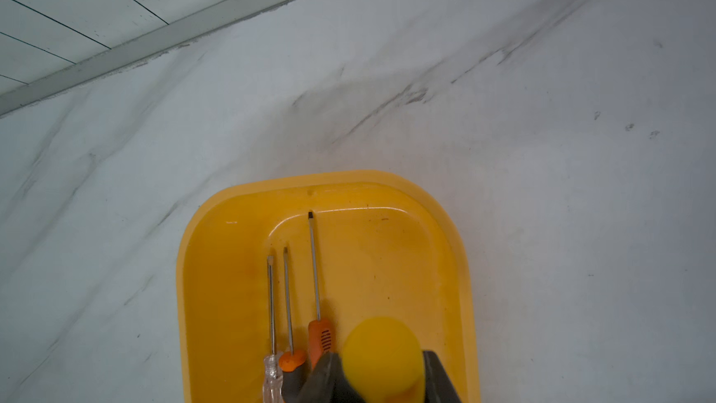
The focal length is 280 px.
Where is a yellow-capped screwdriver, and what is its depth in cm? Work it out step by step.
Pixel: (385, 391)
Edges: (357, 392), (422, 353)
Apparent size = sqrt((422 - 357)^2 + (392 - 353)^2) = 76 px
Real size: about 1.9 cm
Distance = focal length * real size / apparent size = 280 * 1.9 / 76 = 7.0 cm
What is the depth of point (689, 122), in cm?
15.5
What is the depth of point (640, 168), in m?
0.161
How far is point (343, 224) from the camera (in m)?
0.199
